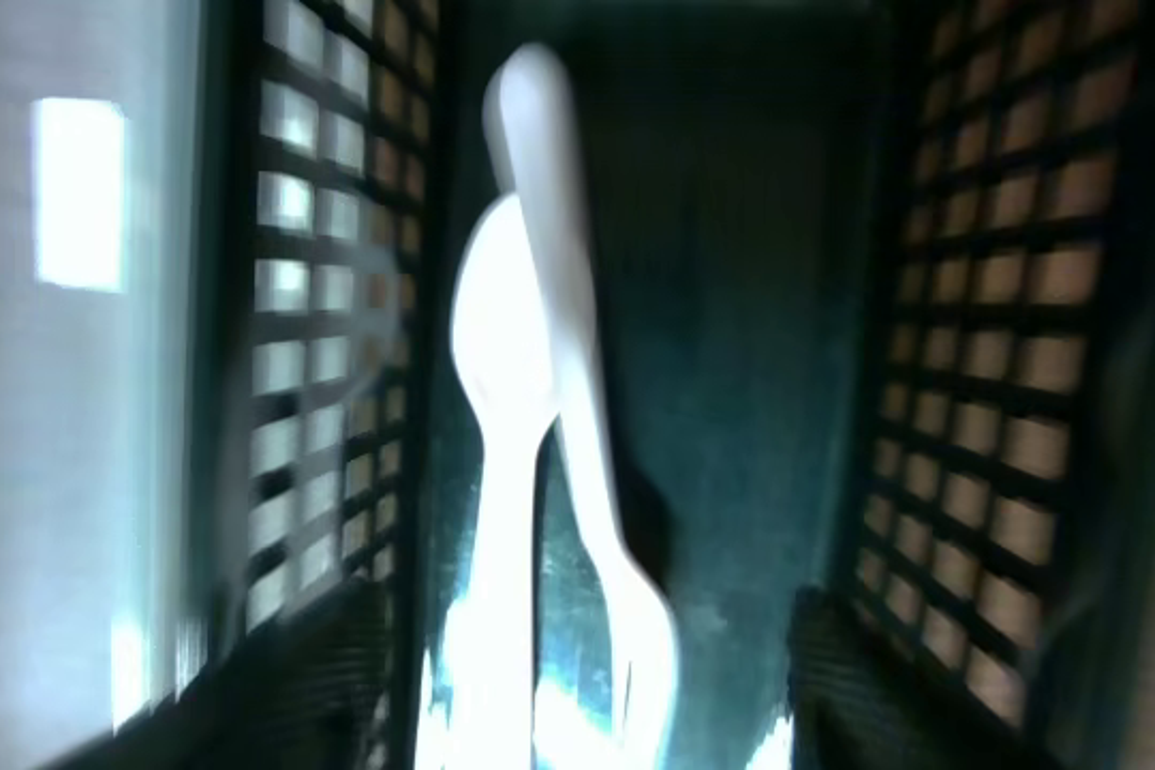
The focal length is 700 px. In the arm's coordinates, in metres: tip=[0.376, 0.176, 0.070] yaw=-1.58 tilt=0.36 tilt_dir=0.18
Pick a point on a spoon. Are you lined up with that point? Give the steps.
Spoon: at (495, 321)
Spot straight below the gripper: (605, 506)
Gap right in the image ≈ -0.025 m
Gap up in the image ≈ 0.043 m
Image right, in the arm's axes = (cos(yaw), sin(yaw)) = (cos(-1.58), sin(-1.58)) = (-0.009, -1.000)
Image up, in the arm's axes = (-sin(yaw), cos(yaw)) = (1.000, -0.009)
Move = gap right × image right + gap up × image up = -0.025 × (-0.009, -1.000) + 0.043 × (1.000, -0.009) = (0.043, 0.025) m
New position = tip + move = (0.376, 0.176) + (0.043, 0.025) = (0.419, 0.201) m
Distance to move = √(0.043² + 0.025²) = 0.050 m
Lined up (within 0.02 m)? 0.050 ≥ 0.02, so no
